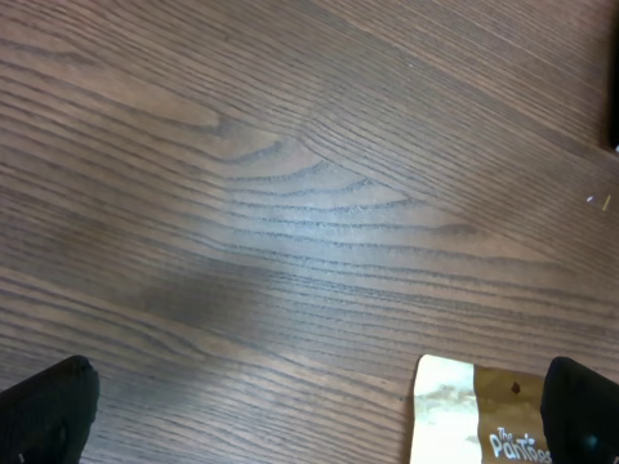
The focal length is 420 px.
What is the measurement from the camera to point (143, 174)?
0.794ft

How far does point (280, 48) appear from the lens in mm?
263

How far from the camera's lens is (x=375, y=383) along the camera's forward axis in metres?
0.275

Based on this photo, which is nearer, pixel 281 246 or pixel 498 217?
pixel 281 246

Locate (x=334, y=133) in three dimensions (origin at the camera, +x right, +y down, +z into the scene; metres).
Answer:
(0.016, -0.064, 0.271)

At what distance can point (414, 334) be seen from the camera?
0.928ft

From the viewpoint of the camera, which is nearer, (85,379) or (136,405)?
(85,379)

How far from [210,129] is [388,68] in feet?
0.413

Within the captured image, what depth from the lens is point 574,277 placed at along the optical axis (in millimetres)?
317

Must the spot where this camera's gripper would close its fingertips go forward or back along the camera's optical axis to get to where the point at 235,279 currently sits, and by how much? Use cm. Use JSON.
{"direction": "forward", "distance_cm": 15.9}

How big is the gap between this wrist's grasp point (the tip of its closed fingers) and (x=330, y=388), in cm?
18.6

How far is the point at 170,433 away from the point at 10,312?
0.110 meters

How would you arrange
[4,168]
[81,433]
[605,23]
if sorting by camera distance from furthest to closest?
1. [605,23]
2. [4,168]
3. [81,433]

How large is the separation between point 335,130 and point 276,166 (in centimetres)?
4.6

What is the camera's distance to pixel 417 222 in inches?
11.20

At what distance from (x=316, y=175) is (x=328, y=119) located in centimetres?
3.8

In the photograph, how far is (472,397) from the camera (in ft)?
0.918

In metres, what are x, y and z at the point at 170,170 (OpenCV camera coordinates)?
(-0.081, -0.036, 0.246)

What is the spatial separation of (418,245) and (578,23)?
0.732ft

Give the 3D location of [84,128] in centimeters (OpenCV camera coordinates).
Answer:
(-12.6, -5.8, 23.4)

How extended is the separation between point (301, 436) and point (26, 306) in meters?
0.176

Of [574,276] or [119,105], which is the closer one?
[119,105]

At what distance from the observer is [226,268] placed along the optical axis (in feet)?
0.829

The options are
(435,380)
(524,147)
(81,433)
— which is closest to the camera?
(81,433)

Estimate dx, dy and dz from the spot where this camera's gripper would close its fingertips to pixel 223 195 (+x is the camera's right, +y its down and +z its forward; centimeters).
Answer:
(-5.2, -5.6, 15.8)

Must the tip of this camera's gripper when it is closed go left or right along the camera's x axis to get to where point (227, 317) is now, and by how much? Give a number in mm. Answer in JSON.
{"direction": "left", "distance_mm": 49}

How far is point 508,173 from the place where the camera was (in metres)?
0.303
